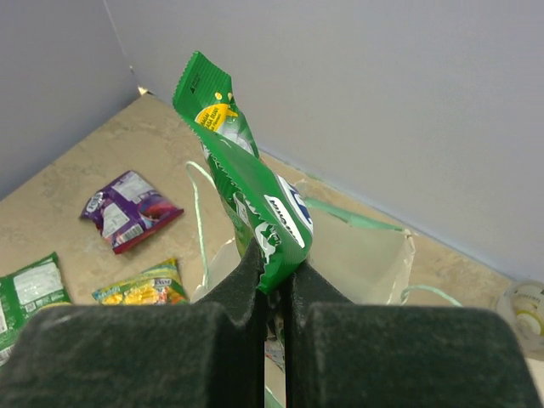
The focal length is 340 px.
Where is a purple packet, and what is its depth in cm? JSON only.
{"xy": [127, 210], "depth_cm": 58.8}
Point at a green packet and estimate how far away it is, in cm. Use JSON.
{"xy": [32, 288], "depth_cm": 51.4}
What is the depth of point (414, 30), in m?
0.391
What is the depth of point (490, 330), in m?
0.033
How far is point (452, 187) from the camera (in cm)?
51.6
